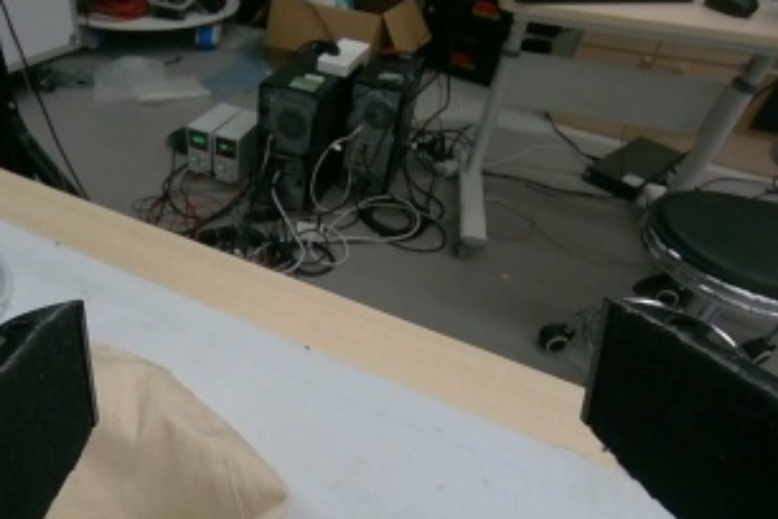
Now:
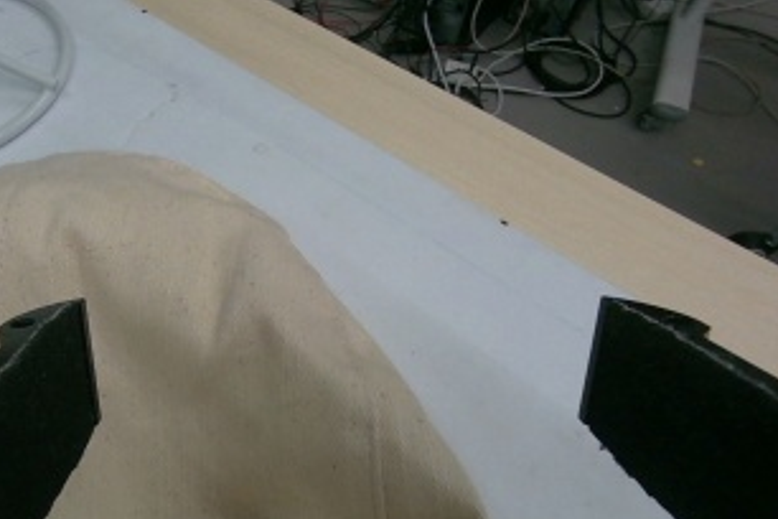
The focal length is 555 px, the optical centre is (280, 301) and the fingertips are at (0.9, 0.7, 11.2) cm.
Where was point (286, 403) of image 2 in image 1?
[181, 459]
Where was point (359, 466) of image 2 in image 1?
[224, 482]
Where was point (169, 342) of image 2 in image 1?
[111, 440]
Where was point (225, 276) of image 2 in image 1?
[139, 399]
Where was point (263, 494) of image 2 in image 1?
out of view
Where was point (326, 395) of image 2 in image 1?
[201, 450]
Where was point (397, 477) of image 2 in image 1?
[243, 483]
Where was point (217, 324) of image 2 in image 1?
[138, 425]
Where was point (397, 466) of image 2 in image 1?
[242, 477]
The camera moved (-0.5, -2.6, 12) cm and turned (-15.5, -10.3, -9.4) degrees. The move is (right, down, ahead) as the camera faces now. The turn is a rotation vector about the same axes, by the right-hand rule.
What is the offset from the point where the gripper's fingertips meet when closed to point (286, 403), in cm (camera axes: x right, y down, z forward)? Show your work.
In image 1: (181, 459)
Lens distortion: small
Without the rotation = (181, 459) rotated by (15.5, 10.3, 9.4) degrees = (273, 295)
Disparity in y = 295 - 403 = -108 px
Pixels from centre = 295 - 301 = -6 px
Depth = (focal length × move down - pixels from centre × move ahead) / disparity = (555 × (-2.6) - (-6) × 12) / (-108) = (-1443 - (-72)) / (-108) = -1371 / (-108) = 12.7 cm
Right of the camera = (x - centre x) × depth / focal length = (286 - 280) × 12.7 / 555 = 0.1 cm
Down from the camera = (y - centre y) × depth / focal length = (403 - 301) × 12.7 / 555 = 2.3 cm
Offset = (right, down, depth) - fingertips = (0.1, 2.3, 12.7) - (0.9, 0.7, 11.2) = (-0.8, 1.6, 1.5) cm
If I closed now, would that point be between the fingertips? no
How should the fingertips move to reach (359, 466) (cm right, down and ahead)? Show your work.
In image 1: (224, 482)
Lens distortion: small
Without the rotation = (224, 482) rotated by (15.5, 10.3, 9.4) degrees = (309, 323)
Disparity in y = 323 - 466 = -143 px
Pixels from centre = 323 - 301 = 22 px
Depth = (focal length × move down - pixels from centre × move ahead) / disparity = (555 × (-2.6) - 22 × 12) / (-143) = (-1443 - 264) / (-143) = -1707 / (-143) = 11.9 cm
Right of the camera = (x - centre x) × depth / focal length = (359 - 280) × 11.9 / 555 = 1.7 cm
Down from the camera = (y - centre y) × depth / focal length = (466 - 301) × 11.9 / 555 = 3.5 cm
Offset = (right, down, depth) - fingertips = (1.7, 3.5, 11.9) - (0.9, 0.7, 11.2) = (0.8, 2.8, 0.7) cm
If I closed now, would that point be between the fingertips? no
